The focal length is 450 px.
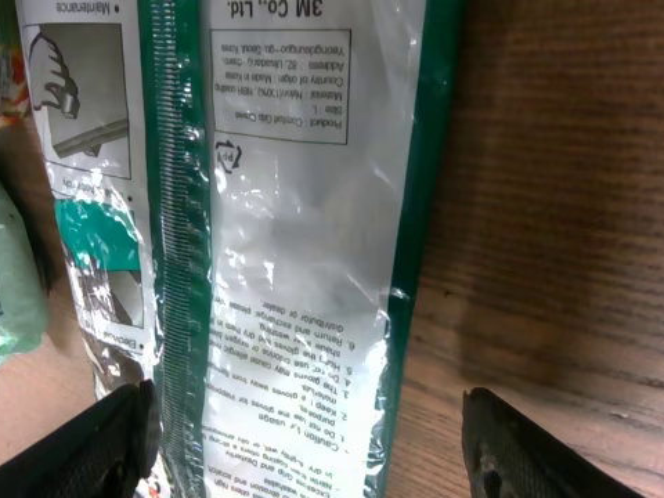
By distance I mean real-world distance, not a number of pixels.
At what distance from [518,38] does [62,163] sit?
12.4 cm

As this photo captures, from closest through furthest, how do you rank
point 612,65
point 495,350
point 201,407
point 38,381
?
point 612,65 → point 495,350 → point 201,407 → point 38,381

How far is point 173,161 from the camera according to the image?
0.370ft

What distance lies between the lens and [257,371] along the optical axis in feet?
0.398

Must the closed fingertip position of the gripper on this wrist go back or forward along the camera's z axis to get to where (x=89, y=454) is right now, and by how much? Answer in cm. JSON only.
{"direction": "back", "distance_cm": 2.5}

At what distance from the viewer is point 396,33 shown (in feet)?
0.272

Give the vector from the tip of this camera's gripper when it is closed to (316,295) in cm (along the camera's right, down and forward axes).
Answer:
(0.3, -2.3, 1.2)

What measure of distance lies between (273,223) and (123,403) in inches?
1.97

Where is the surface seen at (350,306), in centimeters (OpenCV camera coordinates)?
(0.4, 1.3, 10.4)

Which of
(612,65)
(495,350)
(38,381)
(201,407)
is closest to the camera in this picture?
(612,65)

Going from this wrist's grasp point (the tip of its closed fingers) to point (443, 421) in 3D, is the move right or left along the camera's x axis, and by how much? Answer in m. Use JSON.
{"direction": "right", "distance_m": 0.035}

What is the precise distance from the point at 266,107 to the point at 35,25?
0.258ft

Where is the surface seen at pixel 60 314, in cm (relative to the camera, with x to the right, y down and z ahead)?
(-12.7, 3.1, 20.0)

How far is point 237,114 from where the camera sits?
0.101 metres

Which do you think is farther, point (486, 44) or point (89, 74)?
point (89, 74)

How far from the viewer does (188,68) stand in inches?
4.03

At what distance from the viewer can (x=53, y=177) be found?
0.134 m

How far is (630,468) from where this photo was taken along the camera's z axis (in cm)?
9.5

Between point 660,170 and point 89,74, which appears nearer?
point 660,170

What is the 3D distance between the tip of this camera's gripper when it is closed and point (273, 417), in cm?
3.3

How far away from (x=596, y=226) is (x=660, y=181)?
12 millimetres

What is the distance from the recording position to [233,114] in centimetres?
10.2

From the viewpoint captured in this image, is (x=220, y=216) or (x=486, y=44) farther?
(x=220, y=216)

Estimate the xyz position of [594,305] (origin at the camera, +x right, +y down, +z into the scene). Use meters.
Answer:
(0.051, 0.011, 0.091)

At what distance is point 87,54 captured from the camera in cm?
11.3

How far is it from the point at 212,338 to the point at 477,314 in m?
0.071

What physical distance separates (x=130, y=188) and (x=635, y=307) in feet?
0.395
